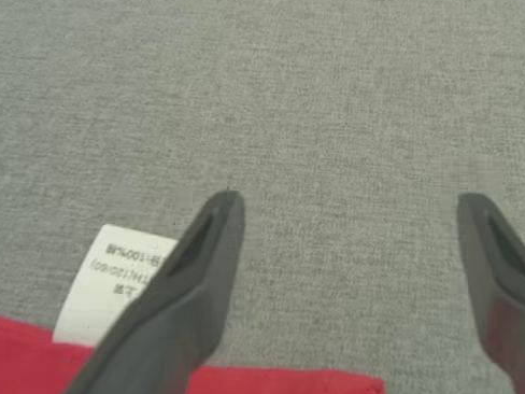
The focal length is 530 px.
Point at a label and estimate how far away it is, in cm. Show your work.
Position in the image: (127, 254)
Endpoints: (66, 342), (141, 232)
Span in the image = sqrt((141 - 66)^2 + (342 - 232)^2) = 133 px
Actual span: about 3.4 cm
Distance = focal length * actual span / span in the image = 530 * 3.4 / 133 = 13.5 cm
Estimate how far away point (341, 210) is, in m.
0.17
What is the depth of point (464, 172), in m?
0.18
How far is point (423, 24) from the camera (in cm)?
23.0
